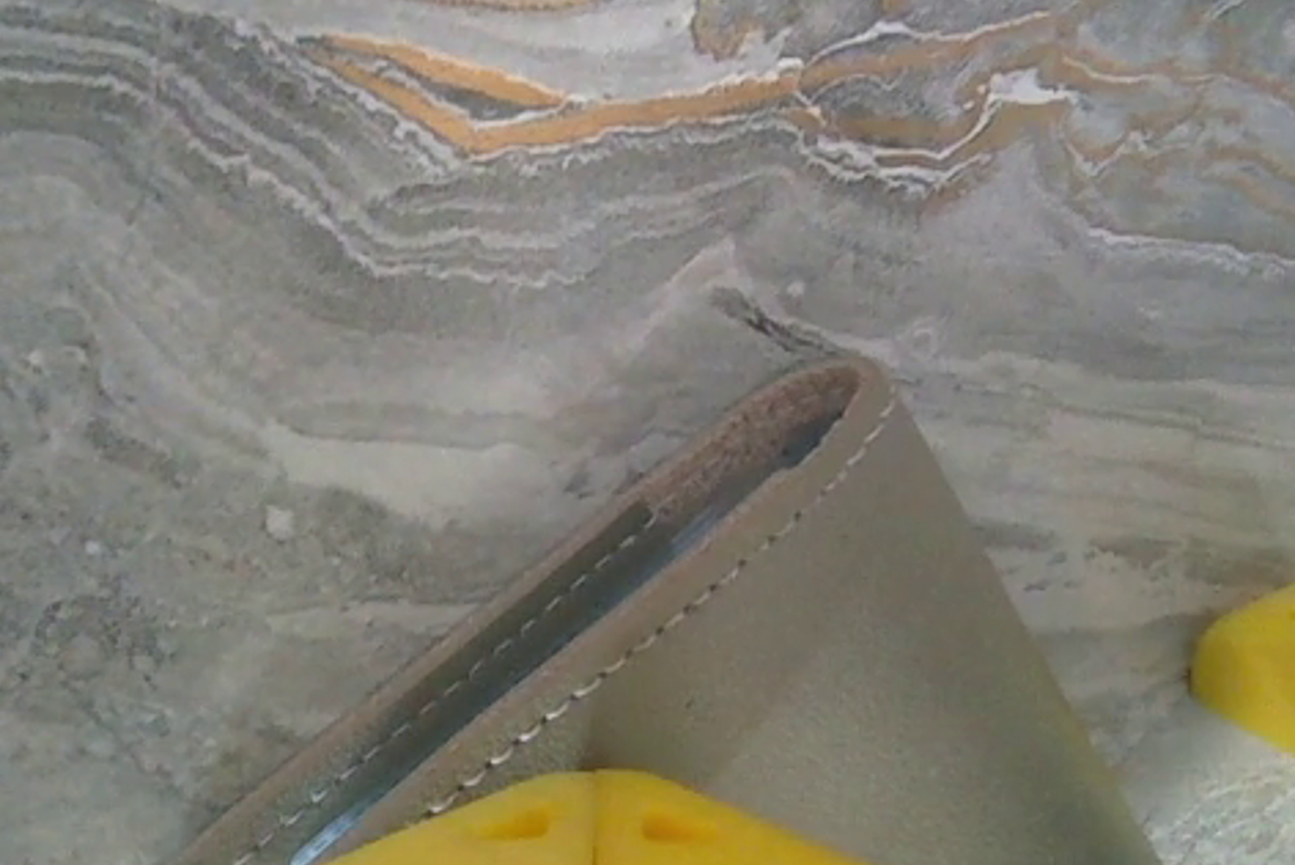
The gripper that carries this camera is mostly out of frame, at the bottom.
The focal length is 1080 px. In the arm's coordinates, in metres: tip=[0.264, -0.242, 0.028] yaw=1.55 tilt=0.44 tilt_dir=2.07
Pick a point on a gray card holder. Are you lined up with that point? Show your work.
Gray card holder: pixel (838, 652)
Going straight down, the gripper lands at: (528, 744)
Offset right in the image ≈ 0.023 m
Offset up in the image ≈ 0.014 m
Image right, in the arm's axes = (cos(yaw), sin(yaw)) = (cos(1.55), sin(1.55)) = (0.021, 1.000)
Image up, in the arm's axes = (-sin(yaw), cos(yaw)) = (-1.000, 0.021)
Move = offset right × image right + offset up × image up = 0.023 × (0.021, 1.000) + 0.014 × (-1.000, 0.021) = (-0.014, 0.023) m
New position = tip + move = (0.264, -0.242) + (-0.014, 0.023) = (0.250, -0.219) m
Length of the move = √((-0.014)² + 0.023²) = 0.027 m
Lined up (within 0.02 m)? 0.027 ≥ 0.02, so no
